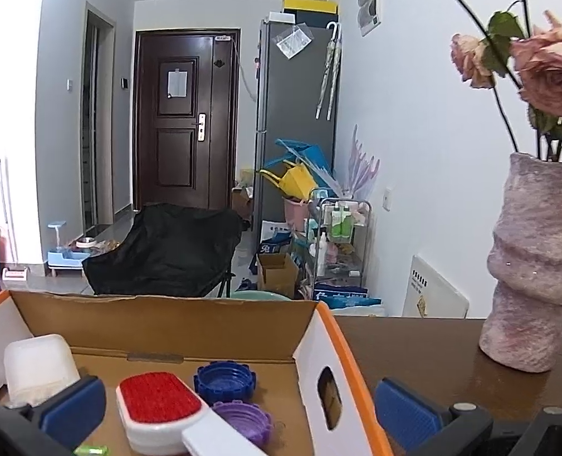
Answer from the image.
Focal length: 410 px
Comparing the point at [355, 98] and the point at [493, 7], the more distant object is the point at [355, 98].
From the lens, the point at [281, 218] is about 2.95 m away.
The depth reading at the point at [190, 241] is 1.62 m.
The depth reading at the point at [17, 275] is 2.37 m.
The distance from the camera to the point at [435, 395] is 0.36 m.
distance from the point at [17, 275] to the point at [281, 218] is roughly 1.90 m
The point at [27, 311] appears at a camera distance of 0.36 m.
